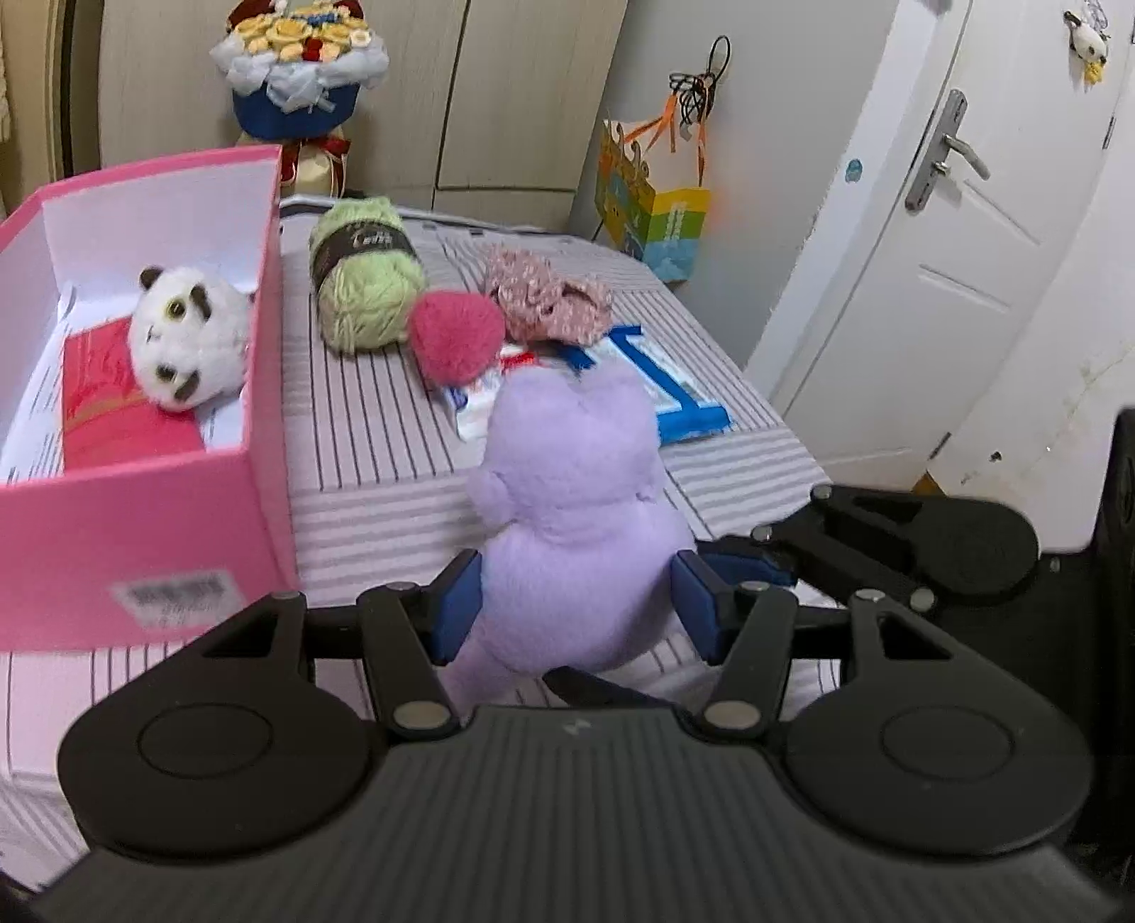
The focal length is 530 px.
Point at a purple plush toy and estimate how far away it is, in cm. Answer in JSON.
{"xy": [568, 512], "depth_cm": 14.7}
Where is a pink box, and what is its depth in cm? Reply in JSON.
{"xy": [142, 554], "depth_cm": 12.1}
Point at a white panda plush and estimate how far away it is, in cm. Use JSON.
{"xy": [189, 341], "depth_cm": 20.6}
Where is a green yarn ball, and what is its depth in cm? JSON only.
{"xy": [366, 281], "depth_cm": 28.8}
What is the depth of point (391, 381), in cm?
31.6
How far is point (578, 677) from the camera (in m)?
0.15
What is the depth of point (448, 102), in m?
0.88
